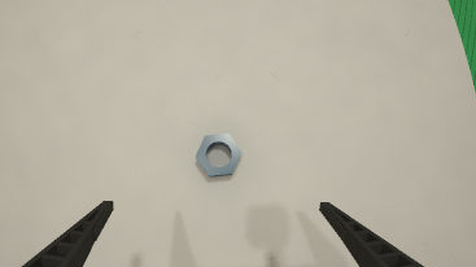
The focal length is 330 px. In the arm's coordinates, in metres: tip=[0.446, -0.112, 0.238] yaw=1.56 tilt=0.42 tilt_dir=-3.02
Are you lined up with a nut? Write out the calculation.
Nut: at (218, 140)
Spot straight below the gripper: (218, 203)
Error right in the picture ≈ -0.001 m
Error up in the picture ≈ 0.060 m
Picture right, in the arm's axes = (cos(yaw), sin(yaw)) = (cos(1.56), sin(1.56)) = (0.011, 1.000)
Picture up, in the arm's axes = (-sin(yaw), cos(yaw)) = (-1.000, 0.011)
Move = error right × picture right + error up × picture up = -0.001 × (0.011, 1.000) + 0.060 × (-1.000, 0.011) = (-0.060, 0.000) m
New position = tip + move = (0.446, -0.112) + (-0.060, 0.000) = (0.386, -0.112) m
Distance to move = √((-0.060)² + 0.000²) = 0.060 m
Lined up (within 0.02 m)? 0.060 ≥ 0.02, so no
